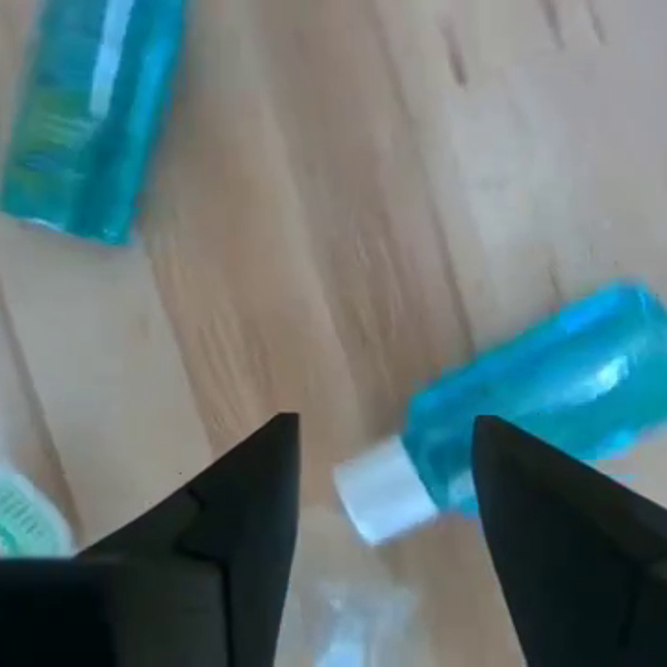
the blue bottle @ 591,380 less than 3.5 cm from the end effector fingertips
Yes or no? no
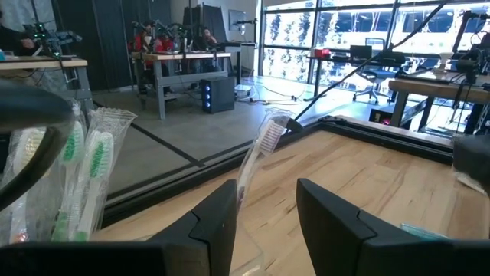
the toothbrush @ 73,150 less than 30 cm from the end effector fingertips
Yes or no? yes
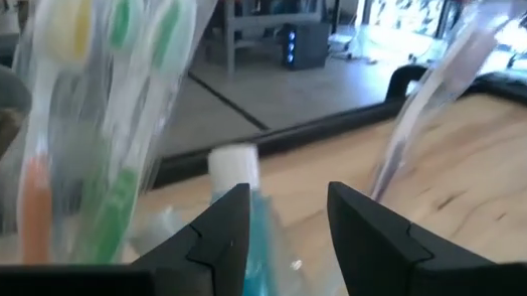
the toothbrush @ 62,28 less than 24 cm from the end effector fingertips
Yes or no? yes
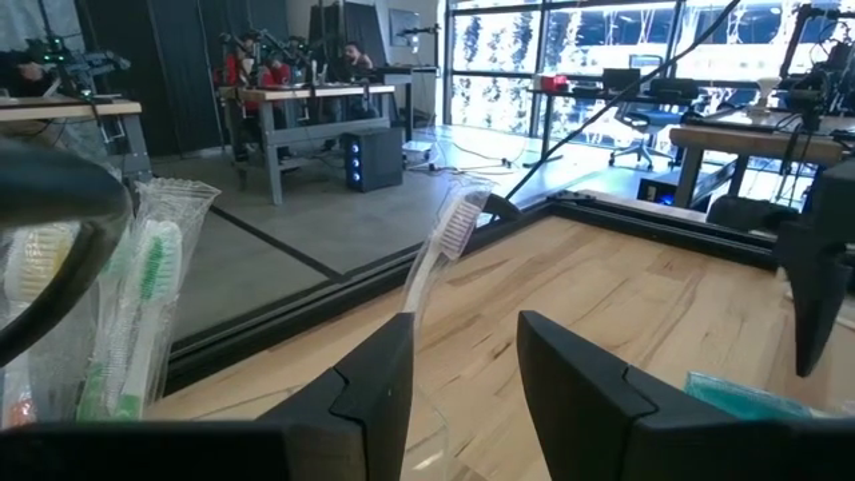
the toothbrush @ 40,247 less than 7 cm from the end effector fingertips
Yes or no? no
